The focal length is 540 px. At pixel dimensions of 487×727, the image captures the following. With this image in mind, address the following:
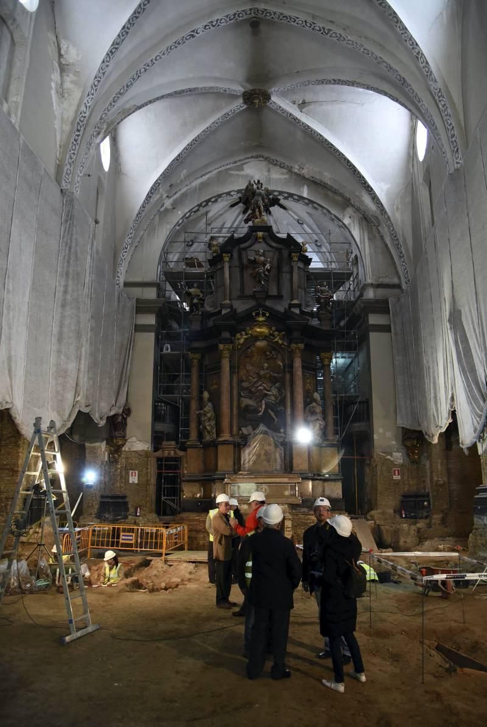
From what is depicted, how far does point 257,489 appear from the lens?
13.4 metres

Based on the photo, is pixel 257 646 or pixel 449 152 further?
pixel 449 152

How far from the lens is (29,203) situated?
9.24 meters

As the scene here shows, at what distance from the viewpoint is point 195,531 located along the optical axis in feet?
43.5

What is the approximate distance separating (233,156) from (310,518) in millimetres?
11301

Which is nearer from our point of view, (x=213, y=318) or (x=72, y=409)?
(x=72, y=409)

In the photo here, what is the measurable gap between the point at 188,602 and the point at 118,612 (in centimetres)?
103

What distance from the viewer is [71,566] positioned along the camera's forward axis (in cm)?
868

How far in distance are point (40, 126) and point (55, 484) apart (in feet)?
27.1

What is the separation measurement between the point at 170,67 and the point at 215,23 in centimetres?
143

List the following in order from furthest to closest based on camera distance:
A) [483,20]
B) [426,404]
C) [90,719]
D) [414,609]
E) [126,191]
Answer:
[126,191], [426,404], [483,20], [414,609], [90,719]

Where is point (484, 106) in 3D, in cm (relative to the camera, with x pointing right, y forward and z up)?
(406, 917, 432)

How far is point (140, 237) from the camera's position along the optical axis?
55.1ft

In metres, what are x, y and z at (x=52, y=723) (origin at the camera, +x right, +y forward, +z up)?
(-1.28, 3.67, -2.42)

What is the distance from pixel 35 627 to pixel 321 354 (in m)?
11.9

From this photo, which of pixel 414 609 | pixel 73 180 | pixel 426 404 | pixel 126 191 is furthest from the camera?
pixel 126 191

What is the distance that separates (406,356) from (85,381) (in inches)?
347

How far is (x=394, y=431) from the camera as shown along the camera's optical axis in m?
15.6

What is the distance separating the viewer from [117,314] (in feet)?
49.4

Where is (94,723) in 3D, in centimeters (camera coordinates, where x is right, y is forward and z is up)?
(-101, 368, -243)

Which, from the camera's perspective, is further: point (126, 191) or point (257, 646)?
point (126, 191)

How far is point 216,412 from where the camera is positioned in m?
15.9

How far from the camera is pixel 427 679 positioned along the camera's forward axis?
14.8ft
